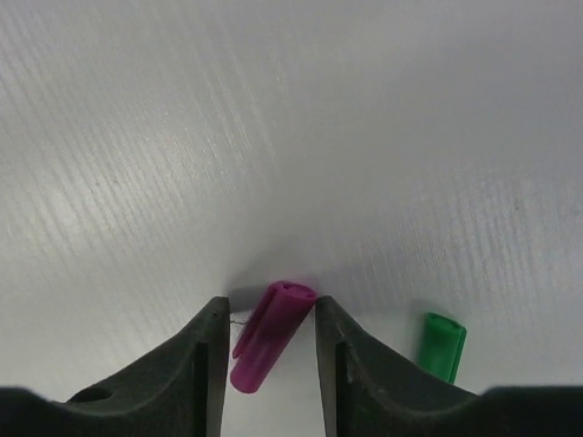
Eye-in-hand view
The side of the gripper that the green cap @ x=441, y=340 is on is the right.
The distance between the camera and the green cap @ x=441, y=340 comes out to 5.6 inches.
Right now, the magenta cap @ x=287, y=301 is 0.3 inches from the gripper tips.
